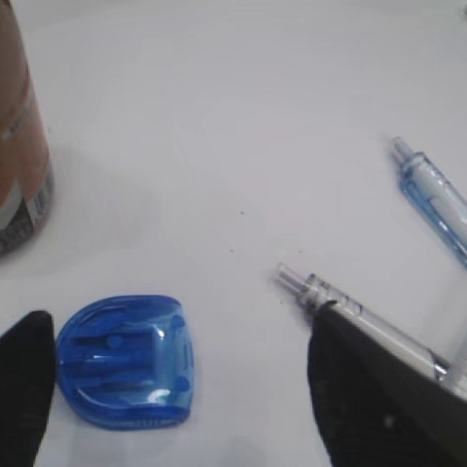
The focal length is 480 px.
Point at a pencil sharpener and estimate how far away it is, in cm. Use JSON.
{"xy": [125, 360], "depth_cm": 13.8}
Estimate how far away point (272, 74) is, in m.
0.23
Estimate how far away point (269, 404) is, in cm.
15.1
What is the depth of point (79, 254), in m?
0.17
